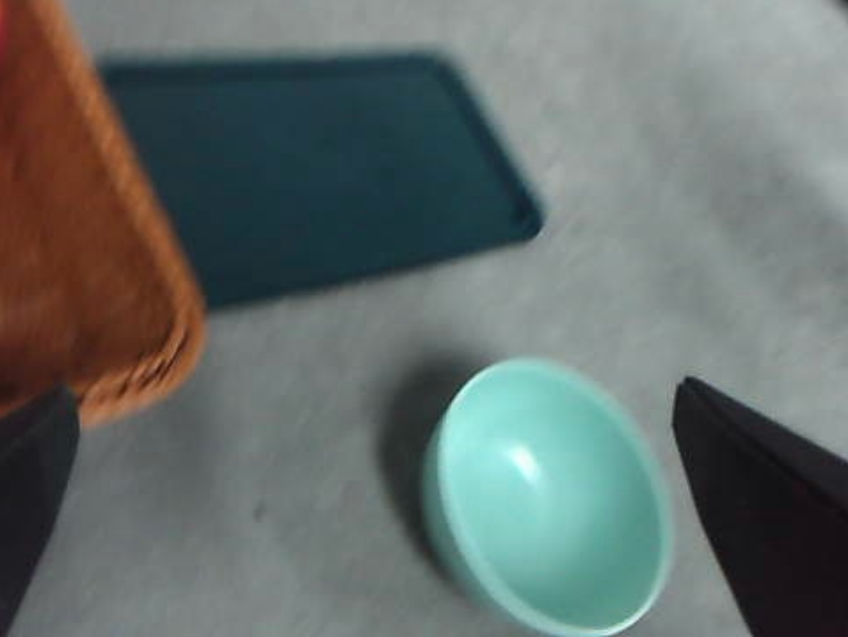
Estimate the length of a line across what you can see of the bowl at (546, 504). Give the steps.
Real size ≈ 12.5 cm
Opposite edges: (435, 433), (667, 567)
Size in pixels = √((667 - 435)² + (567 - 433)²) = 268 px
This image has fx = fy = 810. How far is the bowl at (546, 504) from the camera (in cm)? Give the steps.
Distance = focal length · real size / size in pixels = 810 · 12.5 / 268 = 37.8 cm
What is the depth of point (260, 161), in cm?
46.9
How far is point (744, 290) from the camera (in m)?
0.595
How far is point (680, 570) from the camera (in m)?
0.441
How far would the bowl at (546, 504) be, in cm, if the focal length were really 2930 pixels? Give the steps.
Distance = focal length · real size / size in pixels = 2930 · 12.5 / 268 = 136.7 cm
